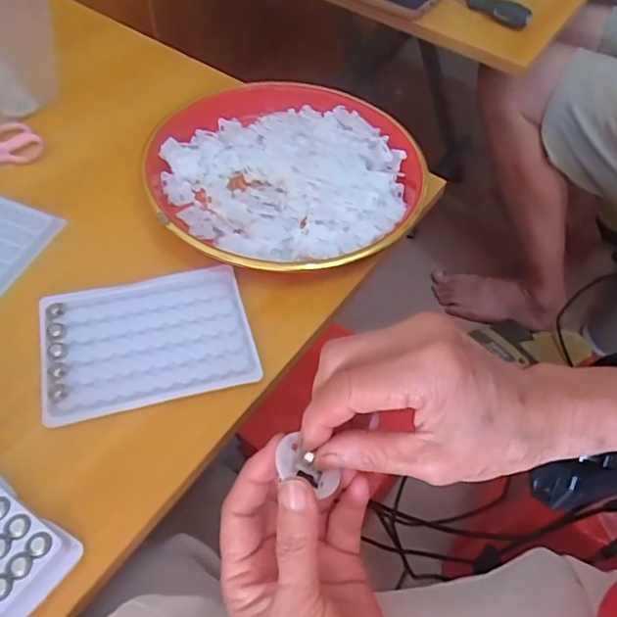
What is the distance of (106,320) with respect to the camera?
367 millimetres

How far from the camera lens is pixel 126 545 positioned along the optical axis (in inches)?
11.98

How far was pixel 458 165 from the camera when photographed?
1.19 m

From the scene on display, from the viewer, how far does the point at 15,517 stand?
0.927 ft

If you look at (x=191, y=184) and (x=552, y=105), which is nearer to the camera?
(x=191, y=184)

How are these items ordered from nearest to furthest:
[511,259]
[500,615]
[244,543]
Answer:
[244,543] → [500,615] → [511,259]

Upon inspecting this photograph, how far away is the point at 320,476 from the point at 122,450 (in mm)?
135

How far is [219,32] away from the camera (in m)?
0.97

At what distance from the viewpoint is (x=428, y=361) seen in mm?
225

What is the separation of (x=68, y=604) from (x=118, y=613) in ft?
0.10

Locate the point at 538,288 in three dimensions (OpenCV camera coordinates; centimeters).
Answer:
(37.8, -3.3, 91.5)

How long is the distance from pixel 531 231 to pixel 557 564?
59.9cm

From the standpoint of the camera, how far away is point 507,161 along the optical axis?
796mm

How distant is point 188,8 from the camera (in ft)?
3.03

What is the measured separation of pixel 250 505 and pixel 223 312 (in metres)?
0.15

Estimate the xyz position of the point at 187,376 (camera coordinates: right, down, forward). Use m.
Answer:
(-0.075, 0.042, 0.347)

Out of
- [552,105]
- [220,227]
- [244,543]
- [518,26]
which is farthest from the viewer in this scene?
[552,105]

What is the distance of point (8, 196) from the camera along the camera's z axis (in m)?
0.43

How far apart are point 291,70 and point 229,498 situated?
937 millimetres

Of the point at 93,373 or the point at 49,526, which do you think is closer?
the point at 49,526

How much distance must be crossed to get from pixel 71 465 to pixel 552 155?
729 millimetres

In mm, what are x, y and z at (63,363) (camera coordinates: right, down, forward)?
(-151, 34, 342)

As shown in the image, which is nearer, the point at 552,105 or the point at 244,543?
the point at 244,543
